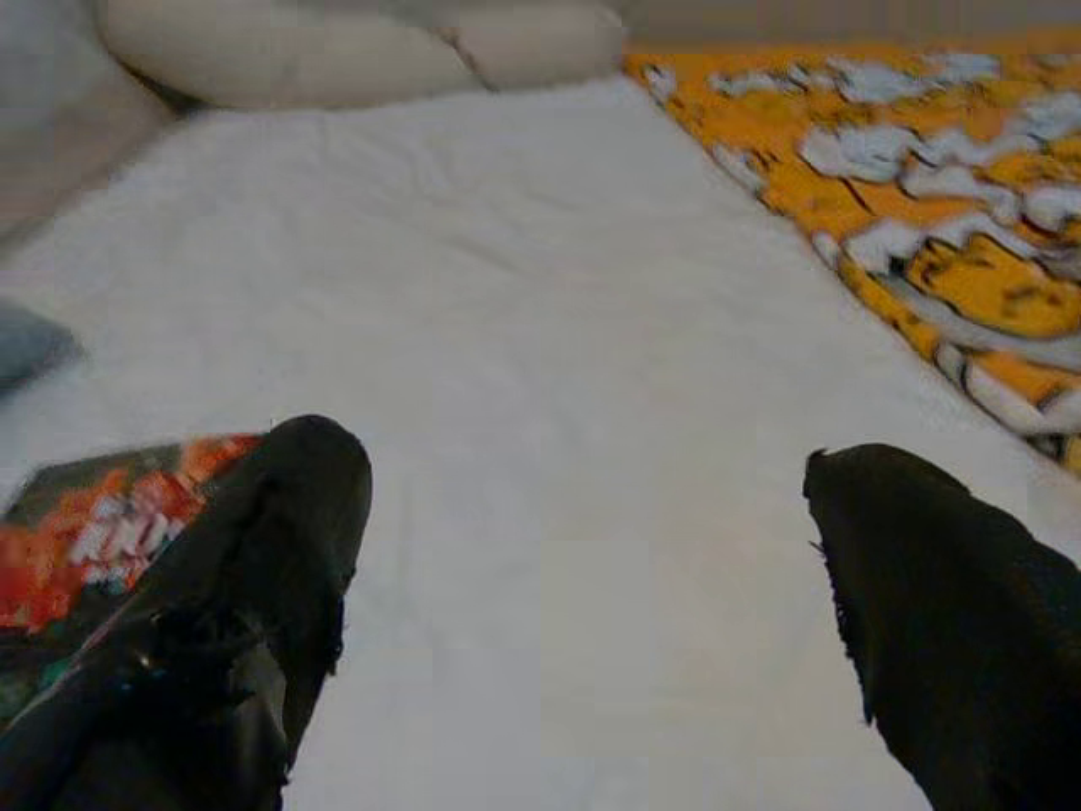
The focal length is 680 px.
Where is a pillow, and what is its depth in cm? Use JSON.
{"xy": [519, 46], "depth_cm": 103.0}
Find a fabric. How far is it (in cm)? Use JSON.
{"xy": [924, 168], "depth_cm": 68.2}
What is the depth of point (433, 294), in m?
0.547
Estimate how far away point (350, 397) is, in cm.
44.2
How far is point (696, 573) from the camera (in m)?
0.324
